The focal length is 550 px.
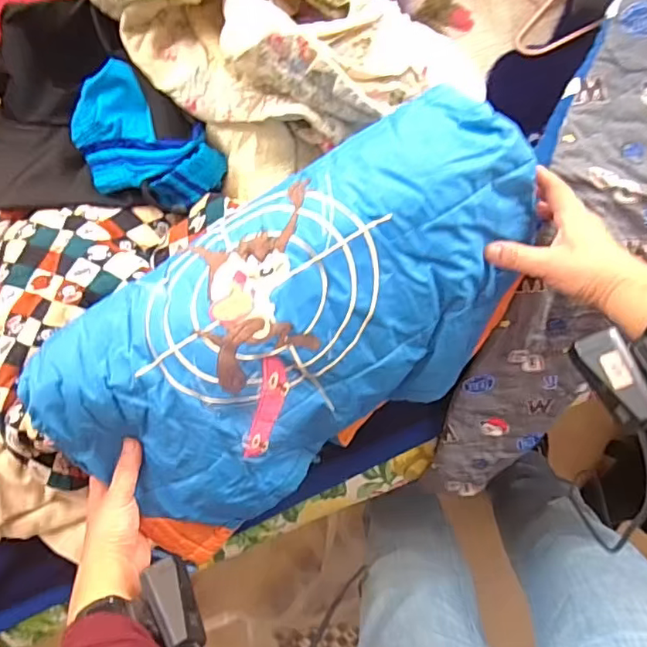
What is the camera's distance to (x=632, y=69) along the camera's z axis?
0.52 meters

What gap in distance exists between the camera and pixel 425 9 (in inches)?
23.71

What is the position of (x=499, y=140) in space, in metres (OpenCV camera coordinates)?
(0.135, -0.141, 0.428)

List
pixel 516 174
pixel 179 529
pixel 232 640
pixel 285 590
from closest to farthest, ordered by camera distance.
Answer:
1. pixel 516 174
2. pixel 179 529
3. pixel 232 640
4. pixel 285 590

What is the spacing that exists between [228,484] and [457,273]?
0.27 meters

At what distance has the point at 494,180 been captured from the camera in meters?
0.44

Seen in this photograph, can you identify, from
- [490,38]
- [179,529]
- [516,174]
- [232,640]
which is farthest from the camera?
[232,640]

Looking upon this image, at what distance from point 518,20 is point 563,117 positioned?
0.450ft

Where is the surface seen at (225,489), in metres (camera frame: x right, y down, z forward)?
(-0.090, 0.152, 0.494)

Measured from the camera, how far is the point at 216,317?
0.44m

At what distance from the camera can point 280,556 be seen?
1.12 metres

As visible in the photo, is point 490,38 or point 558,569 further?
point 558,569

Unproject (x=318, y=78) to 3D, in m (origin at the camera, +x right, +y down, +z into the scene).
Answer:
(-0.005, -0.220, 0.494)

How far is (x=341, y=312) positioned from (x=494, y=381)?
24.8cm

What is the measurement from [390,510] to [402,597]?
0.967 ft

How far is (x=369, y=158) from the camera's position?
0.43 metres

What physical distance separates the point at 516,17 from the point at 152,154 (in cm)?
42.1

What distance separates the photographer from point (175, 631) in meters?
0.40

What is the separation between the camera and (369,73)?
0.50 metres

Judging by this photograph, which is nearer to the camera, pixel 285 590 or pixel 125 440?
pixel 125 440

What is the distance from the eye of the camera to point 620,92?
53.1 centimetres

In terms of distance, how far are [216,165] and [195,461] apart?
297 millimetres

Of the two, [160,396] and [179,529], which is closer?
[160,396]
